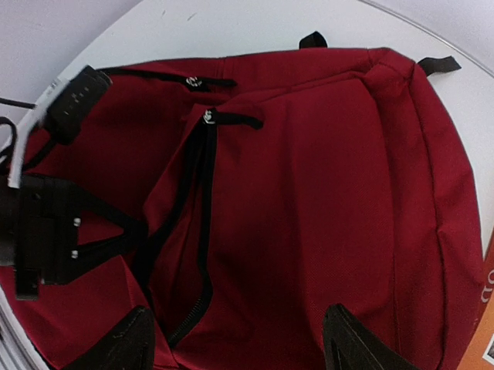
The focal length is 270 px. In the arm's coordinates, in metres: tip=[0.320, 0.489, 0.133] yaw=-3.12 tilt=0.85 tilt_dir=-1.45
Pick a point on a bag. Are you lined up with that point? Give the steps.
Bag: pixel (297, 181)
Where the gripper would land, going straight down: (259, 304)
Gap right in the picture ≈ 0.030 m
Gap up in the picture ≈ 0.085 m
Picture right, in the arm's axes = (cos(yaw), sin(yaw)) = (cos(-3.12), sin(-3.12)) = (-1.000, -0.022)
Picture up, in the arm's axes = (-sin(yaw), cos(yaw)) = (0.022, -1.000)
Move = gap right * picture right + gap up * picture up = 0.030 * (-1.000, -0.022) + 0.085 * (0.022, -1.000) = (-0.028, -0.086) m
Goal = tip + move = (0.320, 0.489) + (-0.028, -0.086) = (0.292, 0.403) m
Length of the move = sqrt((-0.028)^2 + (-0.086)^2) = 0.090 m
Lined up (within 0.02 m)? 0.090 >= 0.02, so no
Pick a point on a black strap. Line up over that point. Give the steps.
Black strap: pixel (446, 65)
Where the gripper would land, going straight down: (259, 304)
Gap right in the picture ≈ 0.274 m
Gap up in the picture ≈ 0.266 m
Picture right, in the arm's axes = (cos(yaw), sin(yaw)) = (cos(-3.12), sin(-3.12)) = (-1.000, -0.022)
Picture up, in the arm's axes = (-sin(yaw), cos(yaw)) = (0.022, -1.000)
Move = gap right * picture right + gap up * picture up = 0.274 * (-1.000, -0.022) + 0.266 * (0.022, -1.000) = (-0.268, -0.272) m
Goal = tip + move = (0.320, 0.489) + (-0.268, -0.272) = (0.052, 0.217) m
Length of the move = sqrt((-0.268)^2 + (-0.272)^2) = 0.382 m
Lined up before moving (within 0.02 m)? 0.382 >= 0.02, so no
